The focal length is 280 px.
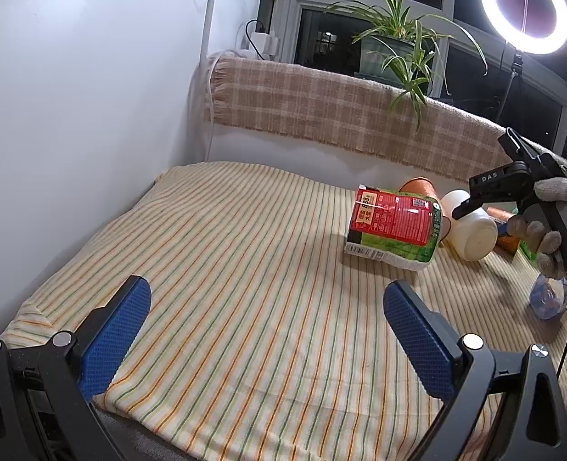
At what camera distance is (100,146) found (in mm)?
287

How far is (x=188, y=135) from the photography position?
0.512 meters

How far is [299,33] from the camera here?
104.8 cm

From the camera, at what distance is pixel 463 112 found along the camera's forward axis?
425mm

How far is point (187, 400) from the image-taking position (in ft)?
0.479

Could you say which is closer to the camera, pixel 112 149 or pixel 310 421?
pixel 310 421

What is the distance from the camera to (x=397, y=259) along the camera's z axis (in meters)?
0.281

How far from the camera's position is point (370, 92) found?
44.1cm

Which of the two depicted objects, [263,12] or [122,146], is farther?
[263,12]

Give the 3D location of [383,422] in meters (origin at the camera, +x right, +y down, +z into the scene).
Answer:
(0.070, 0.134, 0.153)

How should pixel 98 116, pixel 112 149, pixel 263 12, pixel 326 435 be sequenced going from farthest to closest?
pixel 263 12, pixel 112 149, pixel 98 116, pixel 326 435

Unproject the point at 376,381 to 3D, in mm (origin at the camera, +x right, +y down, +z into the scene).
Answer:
(70, 114, 182)

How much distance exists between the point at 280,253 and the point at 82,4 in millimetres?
349

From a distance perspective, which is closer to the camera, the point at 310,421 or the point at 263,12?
the point at 310,421

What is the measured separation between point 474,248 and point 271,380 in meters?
0.322

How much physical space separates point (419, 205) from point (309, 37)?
1.155 m

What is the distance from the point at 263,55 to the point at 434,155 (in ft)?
1.537

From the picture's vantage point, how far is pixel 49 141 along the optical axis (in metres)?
0.204

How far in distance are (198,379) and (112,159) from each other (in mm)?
302

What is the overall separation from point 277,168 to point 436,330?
49.9 cm

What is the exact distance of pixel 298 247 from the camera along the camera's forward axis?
0.310 metres

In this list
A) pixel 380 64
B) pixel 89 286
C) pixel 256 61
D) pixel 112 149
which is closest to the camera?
pixel 89 286

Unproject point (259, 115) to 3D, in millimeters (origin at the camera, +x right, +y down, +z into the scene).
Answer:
(-44, -216, 498)
